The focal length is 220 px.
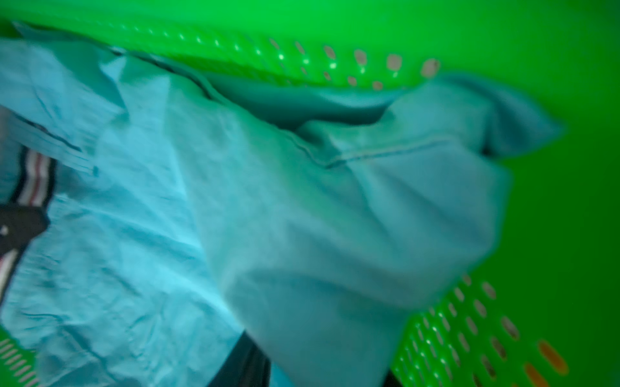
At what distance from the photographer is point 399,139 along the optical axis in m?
0.07

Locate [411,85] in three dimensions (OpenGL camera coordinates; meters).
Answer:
(0.032, 0.030, -0.065)

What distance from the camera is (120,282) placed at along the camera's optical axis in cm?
15.0

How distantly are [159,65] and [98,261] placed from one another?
0.14m

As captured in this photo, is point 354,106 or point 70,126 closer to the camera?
point 354,106

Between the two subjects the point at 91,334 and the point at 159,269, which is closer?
the point at 159,269

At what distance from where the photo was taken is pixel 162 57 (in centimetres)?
10.0

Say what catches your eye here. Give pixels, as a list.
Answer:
- cloth (302, 217)

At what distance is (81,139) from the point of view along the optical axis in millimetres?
123

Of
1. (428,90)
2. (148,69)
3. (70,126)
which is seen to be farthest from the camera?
(70,126)

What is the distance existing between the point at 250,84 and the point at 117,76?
7.1 centimetres

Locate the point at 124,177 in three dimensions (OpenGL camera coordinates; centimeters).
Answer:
(-10.0, 0.8, -11.9)

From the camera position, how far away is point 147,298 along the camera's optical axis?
14.6 centimetres

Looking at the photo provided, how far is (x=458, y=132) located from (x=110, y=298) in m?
0.22

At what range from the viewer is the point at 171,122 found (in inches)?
3.36

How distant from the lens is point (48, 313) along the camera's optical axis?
0.16 m

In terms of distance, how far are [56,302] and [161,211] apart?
0.13 meters

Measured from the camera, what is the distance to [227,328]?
130 millimetres
